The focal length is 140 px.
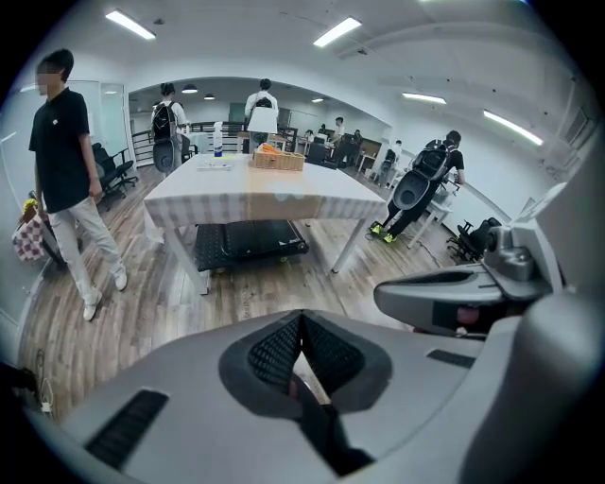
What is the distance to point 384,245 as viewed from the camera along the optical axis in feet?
6.074

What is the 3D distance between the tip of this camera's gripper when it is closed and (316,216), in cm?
62.2

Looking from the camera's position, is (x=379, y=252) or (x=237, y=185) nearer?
(x=237, y=185)

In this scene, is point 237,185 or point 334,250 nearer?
point 237,185

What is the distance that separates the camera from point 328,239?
1.661 meters

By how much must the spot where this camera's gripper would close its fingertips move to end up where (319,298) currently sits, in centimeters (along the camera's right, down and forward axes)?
(12.5, 39.4, 96.8)

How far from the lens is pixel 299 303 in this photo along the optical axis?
1.010 metres

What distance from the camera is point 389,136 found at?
13.579ft

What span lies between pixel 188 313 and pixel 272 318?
1073 millimetres

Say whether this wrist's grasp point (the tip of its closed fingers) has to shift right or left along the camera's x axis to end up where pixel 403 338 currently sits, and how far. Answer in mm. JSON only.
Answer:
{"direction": "right", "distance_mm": 40}

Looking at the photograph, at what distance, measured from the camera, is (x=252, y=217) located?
1.922ft

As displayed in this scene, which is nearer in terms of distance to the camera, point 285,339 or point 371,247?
point 285,339

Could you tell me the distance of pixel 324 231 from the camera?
1.771 metres

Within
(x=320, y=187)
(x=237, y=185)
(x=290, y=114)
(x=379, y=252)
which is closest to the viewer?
(x=237, y=185)

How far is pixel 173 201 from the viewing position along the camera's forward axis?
0.409 metres

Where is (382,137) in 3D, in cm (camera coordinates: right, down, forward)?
(313.6, -409.2, 441.2)

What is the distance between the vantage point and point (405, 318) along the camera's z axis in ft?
0.301

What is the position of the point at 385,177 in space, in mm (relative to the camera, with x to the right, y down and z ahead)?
(2891, -2256, 4316)

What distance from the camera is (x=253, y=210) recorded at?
0.563 metres

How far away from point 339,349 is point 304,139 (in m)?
4.834

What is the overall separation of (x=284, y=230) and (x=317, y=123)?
650.3 centimetres

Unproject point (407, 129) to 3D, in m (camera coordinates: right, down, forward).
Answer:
(3.715, -3.977, 3.531)

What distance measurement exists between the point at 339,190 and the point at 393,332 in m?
0.769

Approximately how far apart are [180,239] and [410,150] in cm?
614.7

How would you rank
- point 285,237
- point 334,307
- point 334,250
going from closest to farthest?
point 334,307 < point 285,237 < point 334,250

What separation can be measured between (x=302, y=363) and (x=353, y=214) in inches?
36.23

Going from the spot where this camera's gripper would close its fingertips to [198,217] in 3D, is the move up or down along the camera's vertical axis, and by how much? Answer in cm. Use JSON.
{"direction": "up", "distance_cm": 14.9}
